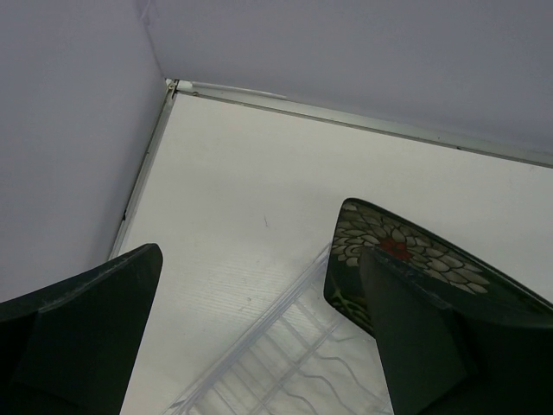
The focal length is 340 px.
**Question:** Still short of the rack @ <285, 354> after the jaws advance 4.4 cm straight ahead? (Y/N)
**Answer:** Y

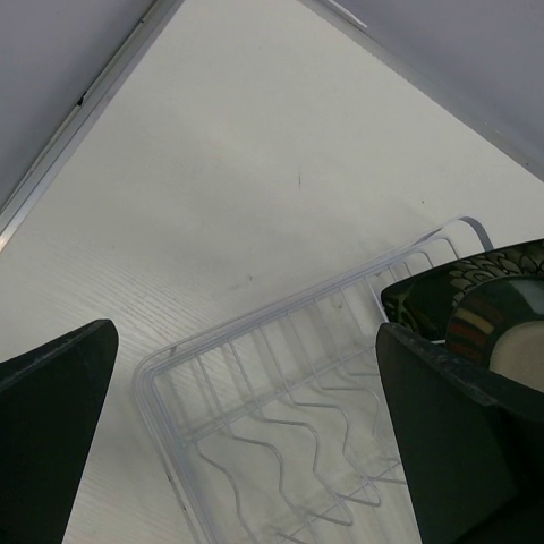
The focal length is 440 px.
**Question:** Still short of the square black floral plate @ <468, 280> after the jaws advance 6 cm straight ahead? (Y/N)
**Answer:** Y

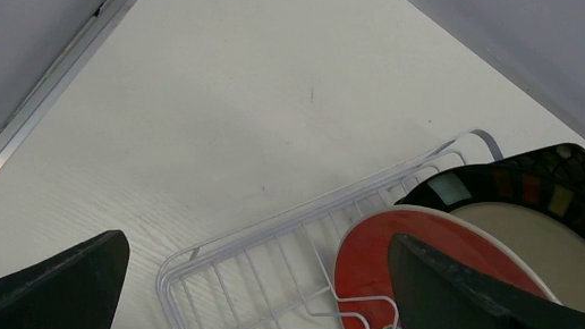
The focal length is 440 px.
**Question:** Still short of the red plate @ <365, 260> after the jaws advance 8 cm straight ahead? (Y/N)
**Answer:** Y

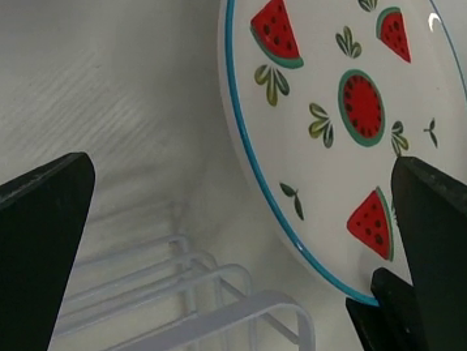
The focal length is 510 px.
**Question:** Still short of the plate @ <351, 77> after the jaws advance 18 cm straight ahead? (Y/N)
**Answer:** N

